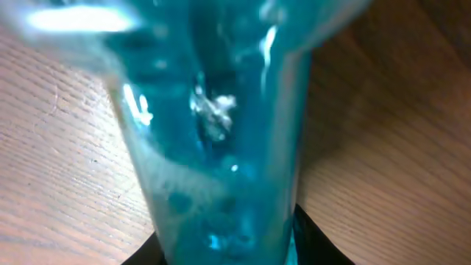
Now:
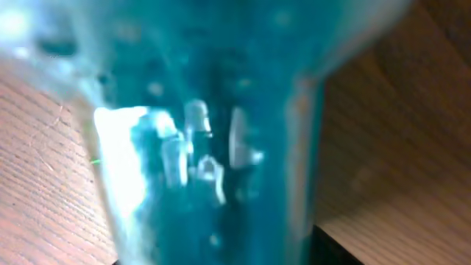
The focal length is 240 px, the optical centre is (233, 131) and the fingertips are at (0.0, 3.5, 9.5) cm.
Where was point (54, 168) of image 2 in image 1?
[60, 151]
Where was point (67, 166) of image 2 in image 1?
[71, 149]
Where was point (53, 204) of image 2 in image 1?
[64, 182]
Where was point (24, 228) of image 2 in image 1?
[42, 204]
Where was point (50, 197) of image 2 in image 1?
[60, 176]
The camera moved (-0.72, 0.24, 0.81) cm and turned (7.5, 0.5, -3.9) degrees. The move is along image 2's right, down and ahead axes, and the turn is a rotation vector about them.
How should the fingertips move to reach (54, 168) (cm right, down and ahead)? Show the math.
Match in image 1: (60, 151)
Lens distortion: small
With the camera's turn undone = (60, 151) rotated by (-7.5, -0.5, 3.9) degrees = (52, 171)
Shift in y = 171 - 168 = 3 px, too small to triangulate
Estimated depth ≈ 9.7 cm
Right of the camera = (x - centre x) × depth / focal length = (54 - 233) × 9.7 / 240 = -7.2 cm
Down from the camera = (y - centre y) × depth / focal length = (168 - 131) × 9.7 / 240 = 1.5 cm
From the fingertips = (right, down, depth) - fingertips = (-7.2, 1.5, 9.7) - (0.0, 3.5, 9.5) = (-7.2, -2.0, 0.2) cm
Between the fingers? no
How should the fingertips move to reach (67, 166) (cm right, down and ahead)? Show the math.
Match in image 1: (71, 149)
Lens distortion: small
With the camera's turn undone = (71, 149) rotated by (-7.5, -0.5, 3.9) degrees = (63, 170)
Shift in x = 63 - 67 = -4 px, too small to triangulate
Estimated depth ≈ 9.7 cm
Right of the camera = (x - centre x) × depth / focal length = (67 - 233) × 9.7 / 240 = -6.7 cm
Down from the camera = (y - centre y) × depth / focal length = (166 - 131) × 9.7 / 240 = 1.4 cm
From the fingertips = (right, down, depth) - fingertips = (-6.7, 1.4, 9.7) - (0.0, 3.5, 9.5) = (-6.7, -2.1, 0.2) cm
Between the fingers? no
